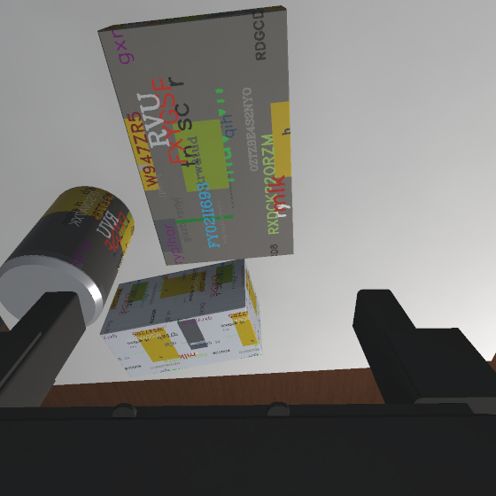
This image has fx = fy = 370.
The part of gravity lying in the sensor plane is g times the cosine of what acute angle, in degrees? 54
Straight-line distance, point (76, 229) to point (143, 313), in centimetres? 11.0
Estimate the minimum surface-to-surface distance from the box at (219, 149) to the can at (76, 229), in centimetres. 2.8
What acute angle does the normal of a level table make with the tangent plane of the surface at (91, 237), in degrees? 0
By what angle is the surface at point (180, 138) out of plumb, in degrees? 90
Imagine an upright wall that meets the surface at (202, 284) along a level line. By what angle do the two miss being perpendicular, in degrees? 90
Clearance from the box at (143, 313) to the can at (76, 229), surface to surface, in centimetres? 4.4
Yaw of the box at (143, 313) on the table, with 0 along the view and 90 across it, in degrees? 78
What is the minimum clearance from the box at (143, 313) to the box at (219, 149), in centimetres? 2.6
